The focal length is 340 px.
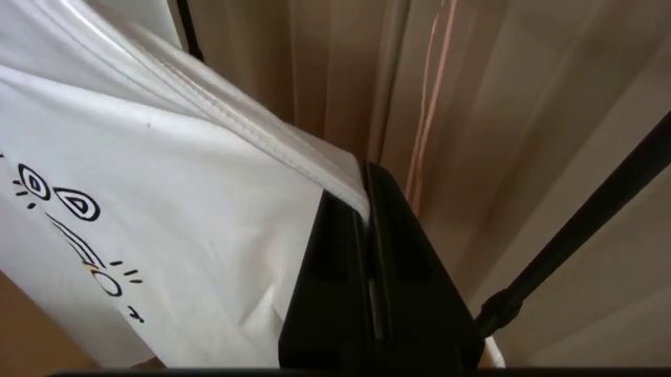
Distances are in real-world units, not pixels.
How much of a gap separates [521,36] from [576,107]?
0.16 metres

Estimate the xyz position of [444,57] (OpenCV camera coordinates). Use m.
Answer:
(0.233, -0.287, 0.727)

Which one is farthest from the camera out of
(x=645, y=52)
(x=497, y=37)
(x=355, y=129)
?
(x=355, y=129)

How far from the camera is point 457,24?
670mm

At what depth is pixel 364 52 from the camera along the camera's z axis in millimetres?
882

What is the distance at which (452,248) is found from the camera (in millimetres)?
1085

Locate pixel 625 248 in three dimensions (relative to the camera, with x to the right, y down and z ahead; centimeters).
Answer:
(56.9, 11.6, 65.9)

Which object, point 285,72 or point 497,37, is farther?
point 285,72

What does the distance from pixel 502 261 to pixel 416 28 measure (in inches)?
25.14

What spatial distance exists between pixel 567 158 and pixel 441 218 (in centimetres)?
40.1

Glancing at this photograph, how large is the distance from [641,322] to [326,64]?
3.167 feet

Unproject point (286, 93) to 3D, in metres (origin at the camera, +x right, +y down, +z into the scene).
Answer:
(-0.176, -0.346, 1.215)

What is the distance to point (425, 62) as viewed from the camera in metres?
0.75

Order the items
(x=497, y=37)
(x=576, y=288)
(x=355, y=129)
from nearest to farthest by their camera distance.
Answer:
(x=497, y=37) → (x=576, y=288) → (x=355, y=129)

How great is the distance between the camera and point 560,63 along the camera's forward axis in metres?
0.60

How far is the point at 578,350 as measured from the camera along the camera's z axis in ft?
2.91

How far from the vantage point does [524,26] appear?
1.921ft

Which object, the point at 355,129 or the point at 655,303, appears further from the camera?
the point at 355,129

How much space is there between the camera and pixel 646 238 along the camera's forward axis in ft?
2.03

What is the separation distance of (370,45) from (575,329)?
888 millimetres

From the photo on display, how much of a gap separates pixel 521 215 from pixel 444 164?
219 mm

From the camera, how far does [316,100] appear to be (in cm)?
111.1

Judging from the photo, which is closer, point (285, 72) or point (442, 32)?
point (442, 32)
